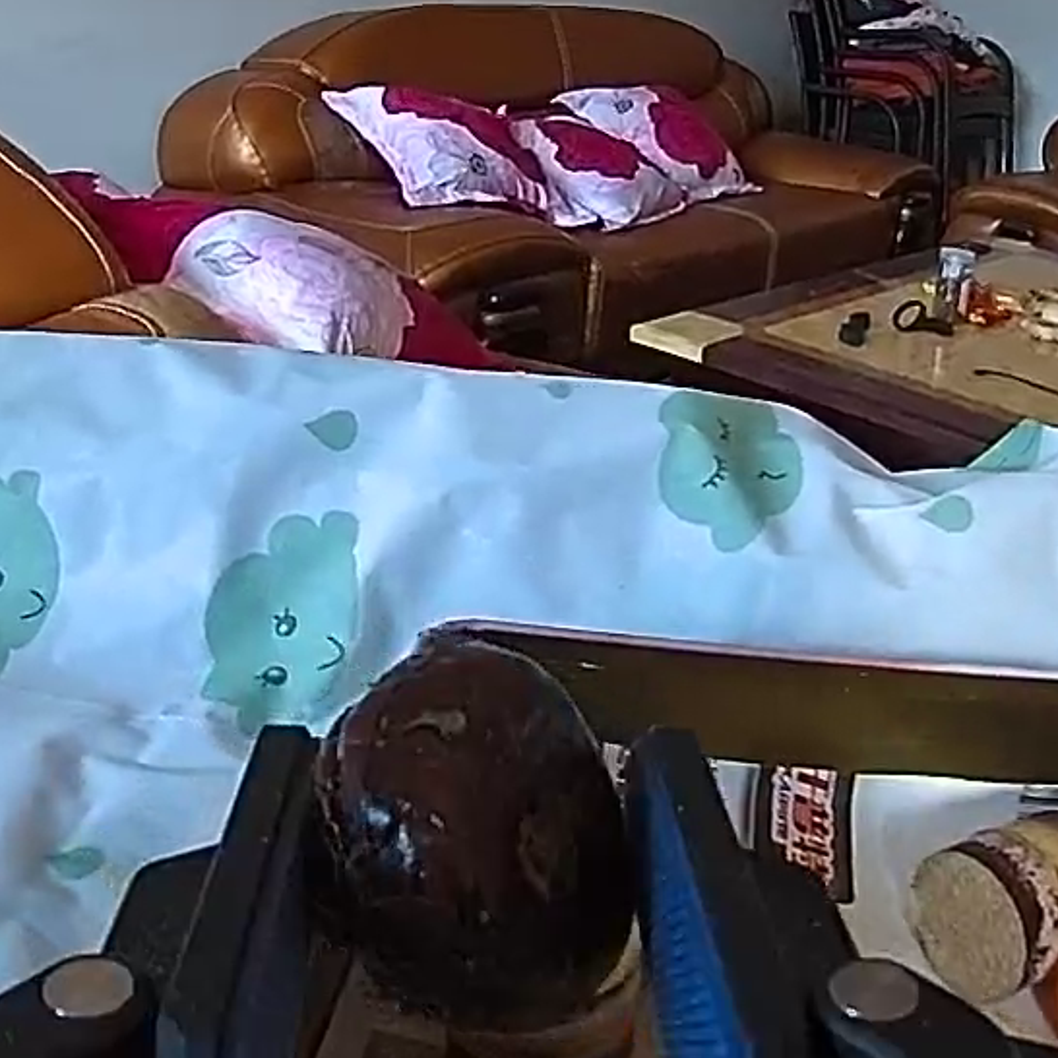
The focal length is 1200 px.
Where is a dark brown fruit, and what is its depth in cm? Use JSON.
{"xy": [469, 820], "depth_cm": 10.2}
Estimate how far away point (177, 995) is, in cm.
7.6
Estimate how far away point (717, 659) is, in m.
0.249
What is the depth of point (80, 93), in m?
2.487
